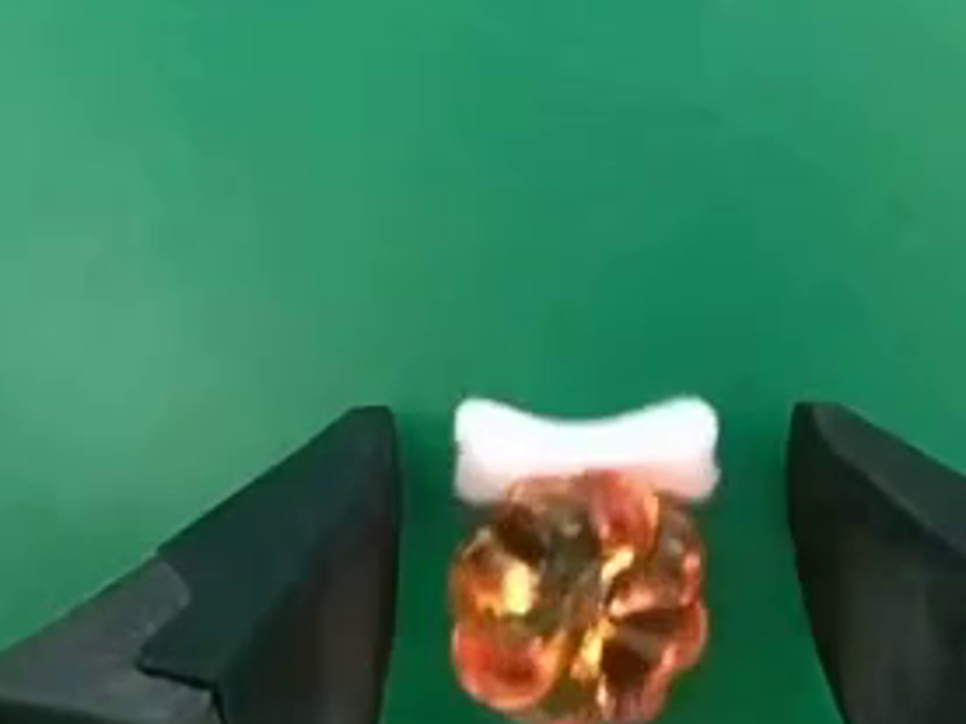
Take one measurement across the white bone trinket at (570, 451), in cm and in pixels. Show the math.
Real size ≈ 2.3 cm
Edges: (457, 453), (716, 449)
Size in the image = √((716 − 457)² + (453 − 449)²) = 259 px
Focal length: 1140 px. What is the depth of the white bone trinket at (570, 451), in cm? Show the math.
Depth = focal length × real size ÷ size in the image = 1140 × 2.3 ÷ 259 = 10.1 cm
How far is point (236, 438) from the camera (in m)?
0.11
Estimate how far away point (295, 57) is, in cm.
11.3
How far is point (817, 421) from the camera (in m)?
0.10
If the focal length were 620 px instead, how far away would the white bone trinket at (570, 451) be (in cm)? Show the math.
Depth = focal length × real size ÷ size in the image = 620 × 2.3 ÷ 259 = 5.5 cm
